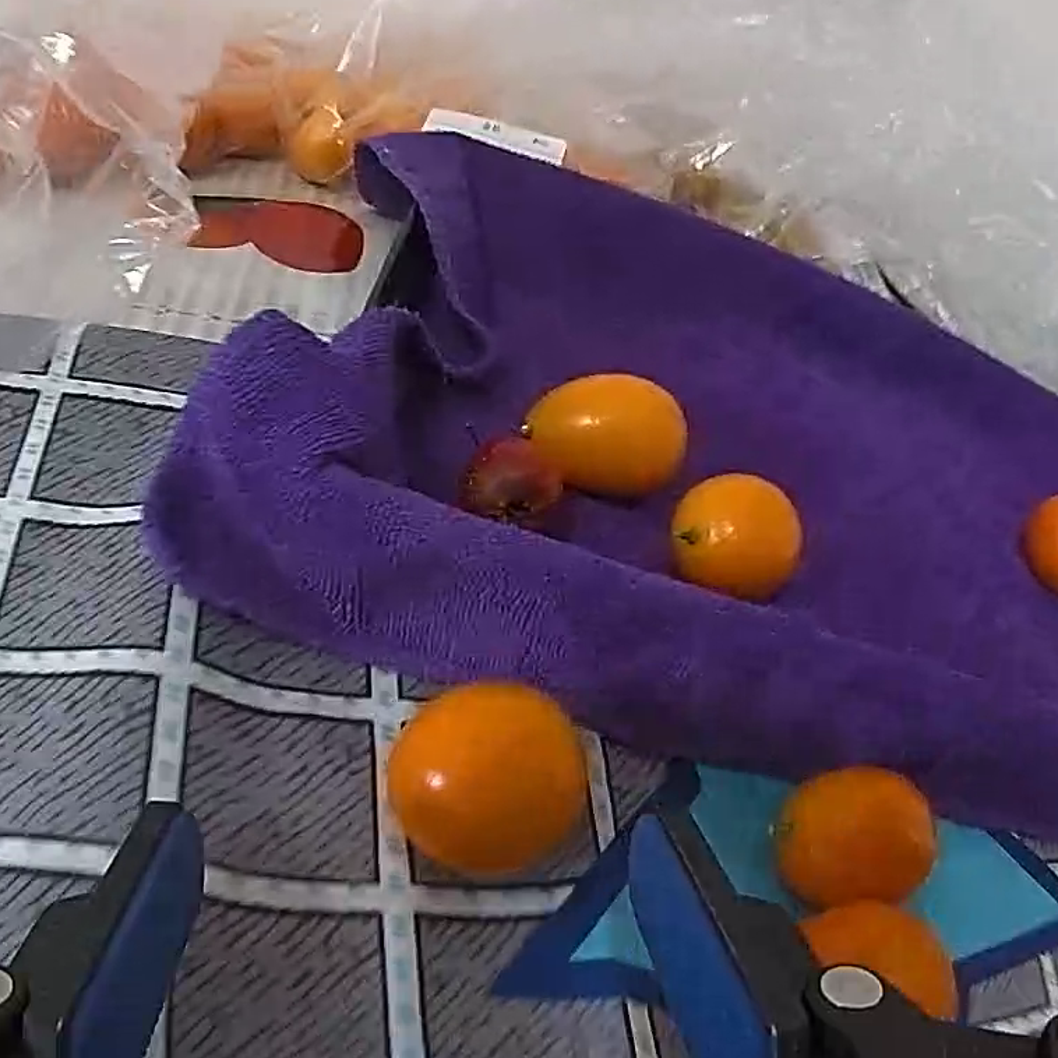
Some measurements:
Query: Tell me how wide the smooth round orange at (490, 773) is. Roughly is fine. Tell me briefly.
Result: Probably around 0.03 meters.
Query: i need the depth for the purple towel
Roughly is fine. Tell me briefly.
Result: Around 0.15 meters.
Query: Say the depth of the smooth round orange at (490, 773). Roughly is fine. Tell me briefly.
Result: The smooth round orange at (490, 773) sits about 0.13 meters away.
